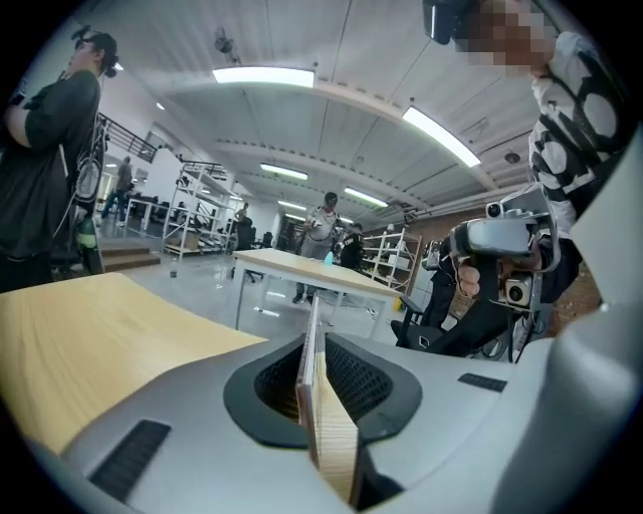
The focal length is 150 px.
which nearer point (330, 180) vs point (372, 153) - Point (372, 153).
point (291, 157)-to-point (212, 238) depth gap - 2.2 feet.
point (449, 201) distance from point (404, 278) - 7.7 feet.
